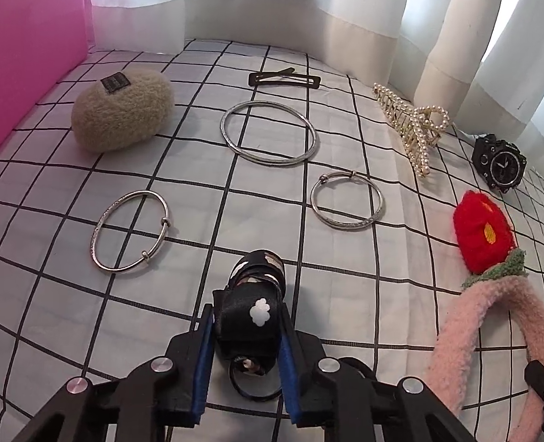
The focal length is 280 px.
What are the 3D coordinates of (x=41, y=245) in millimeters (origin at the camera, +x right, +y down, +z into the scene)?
(-134, 12, 123)

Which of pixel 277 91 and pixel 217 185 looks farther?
pixel 277 91

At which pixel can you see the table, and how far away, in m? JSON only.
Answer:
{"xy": [39, 315], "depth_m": 0.103}

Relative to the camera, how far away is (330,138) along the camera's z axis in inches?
8.26

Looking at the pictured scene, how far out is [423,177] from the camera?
7.81 inches

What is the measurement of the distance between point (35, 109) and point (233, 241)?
0.25 meters

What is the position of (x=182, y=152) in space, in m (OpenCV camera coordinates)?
(-0.059, -0.046, 0.176)

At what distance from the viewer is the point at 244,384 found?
11.0cm

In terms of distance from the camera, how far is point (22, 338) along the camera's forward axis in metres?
0.09

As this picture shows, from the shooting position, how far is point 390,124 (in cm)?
24.3

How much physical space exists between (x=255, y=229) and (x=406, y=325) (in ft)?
0.34

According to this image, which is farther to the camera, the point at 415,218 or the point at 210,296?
the point at 415,218

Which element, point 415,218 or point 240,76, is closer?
point 415,218

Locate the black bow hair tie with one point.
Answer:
[250,315]

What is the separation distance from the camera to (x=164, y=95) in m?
0.16

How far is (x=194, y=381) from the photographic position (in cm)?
6.9

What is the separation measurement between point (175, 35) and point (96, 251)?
24.7 cm

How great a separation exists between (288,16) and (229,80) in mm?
130

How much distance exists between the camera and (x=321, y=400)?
0.07 meters
